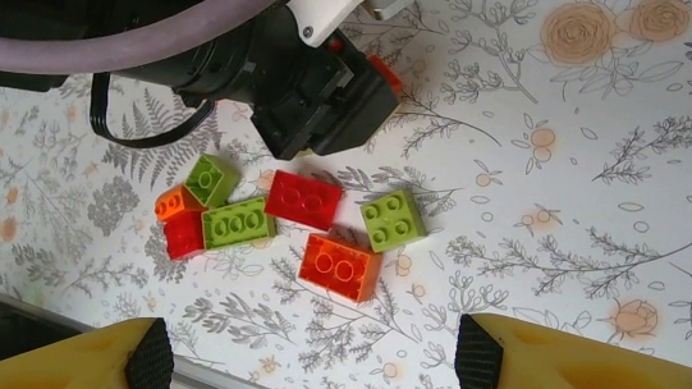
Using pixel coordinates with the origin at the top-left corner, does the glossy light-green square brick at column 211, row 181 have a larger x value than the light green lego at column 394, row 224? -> No
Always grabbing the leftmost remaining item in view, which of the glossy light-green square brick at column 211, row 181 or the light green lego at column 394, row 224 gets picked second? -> The light green lego
